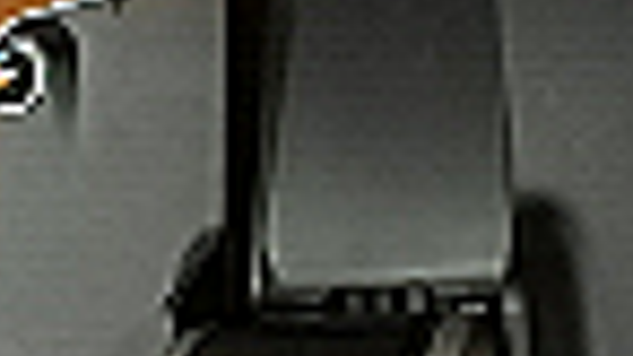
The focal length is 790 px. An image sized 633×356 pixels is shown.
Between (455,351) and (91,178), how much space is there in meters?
0.307

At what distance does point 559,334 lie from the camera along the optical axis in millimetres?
403

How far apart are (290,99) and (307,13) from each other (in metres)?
0.060

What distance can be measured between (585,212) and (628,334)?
0.066 metres

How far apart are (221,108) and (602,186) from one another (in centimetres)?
24.6

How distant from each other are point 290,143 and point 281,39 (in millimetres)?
71

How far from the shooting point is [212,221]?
20.51 inches

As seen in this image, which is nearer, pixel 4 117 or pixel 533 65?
pixel 533 65

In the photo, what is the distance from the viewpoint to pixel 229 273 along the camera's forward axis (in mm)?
527

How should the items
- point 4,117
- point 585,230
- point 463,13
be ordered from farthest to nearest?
point 4,117 → point 463,13 → point 585,230

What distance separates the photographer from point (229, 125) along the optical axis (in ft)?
1.714

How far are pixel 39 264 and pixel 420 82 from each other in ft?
0.951

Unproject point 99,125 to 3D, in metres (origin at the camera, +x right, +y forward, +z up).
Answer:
(-0.142, 0.567, 0.037)

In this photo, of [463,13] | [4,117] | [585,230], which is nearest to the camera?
[585,230]

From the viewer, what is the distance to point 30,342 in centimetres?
58.8

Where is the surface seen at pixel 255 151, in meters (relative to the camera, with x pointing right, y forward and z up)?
(-0.038, 0.531, 0.018)

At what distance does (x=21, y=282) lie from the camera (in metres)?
0.593

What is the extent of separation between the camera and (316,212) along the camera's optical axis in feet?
1.673

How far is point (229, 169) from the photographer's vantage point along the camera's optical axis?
0.521m

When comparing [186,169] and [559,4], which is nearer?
[559,4]

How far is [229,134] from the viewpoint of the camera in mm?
522

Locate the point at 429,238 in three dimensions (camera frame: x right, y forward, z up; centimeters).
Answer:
(6.8, 47.2, -3.6)
